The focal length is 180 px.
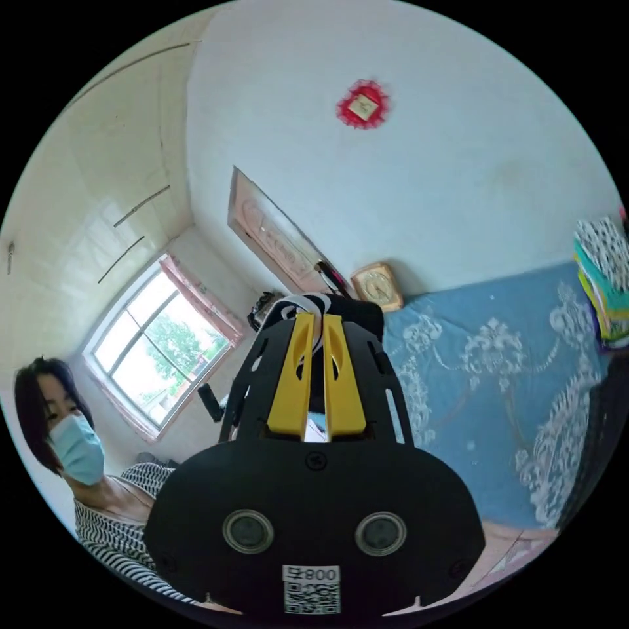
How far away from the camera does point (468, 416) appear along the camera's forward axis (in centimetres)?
37.0

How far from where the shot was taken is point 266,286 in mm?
2717

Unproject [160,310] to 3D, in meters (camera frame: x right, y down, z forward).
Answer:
(-3.091, -0.201, 2.829)

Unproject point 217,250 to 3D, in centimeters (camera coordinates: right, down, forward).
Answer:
(-189.0, -132.0, 303.1)

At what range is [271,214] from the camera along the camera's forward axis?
1433mm

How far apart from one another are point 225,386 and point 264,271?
2063 mm

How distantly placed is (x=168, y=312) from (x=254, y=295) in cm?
182.2

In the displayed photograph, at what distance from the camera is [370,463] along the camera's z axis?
44 mm

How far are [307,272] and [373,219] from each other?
1005 millimetres

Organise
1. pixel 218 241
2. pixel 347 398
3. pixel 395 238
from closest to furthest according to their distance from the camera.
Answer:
pixel 347 398, pixel 395 238, pixel 218 241

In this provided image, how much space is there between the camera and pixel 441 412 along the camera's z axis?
45.2cm

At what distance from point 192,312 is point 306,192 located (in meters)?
3.17

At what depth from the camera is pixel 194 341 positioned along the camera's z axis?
118.84 inches

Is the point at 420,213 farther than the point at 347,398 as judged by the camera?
Yes

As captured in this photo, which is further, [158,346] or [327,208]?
[158,346]

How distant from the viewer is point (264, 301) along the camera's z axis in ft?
7.89

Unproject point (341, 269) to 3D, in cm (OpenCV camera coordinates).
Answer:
(18.4, -38.9, 136.3)

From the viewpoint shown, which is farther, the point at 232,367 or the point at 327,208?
the point at 232,367

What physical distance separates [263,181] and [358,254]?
3.057ft

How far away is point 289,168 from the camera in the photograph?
0.92m

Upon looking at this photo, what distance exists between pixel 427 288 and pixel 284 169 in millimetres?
1169

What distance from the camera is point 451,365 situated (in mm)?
545

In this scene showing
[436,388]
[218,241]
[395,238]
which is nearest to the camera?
[436,388]
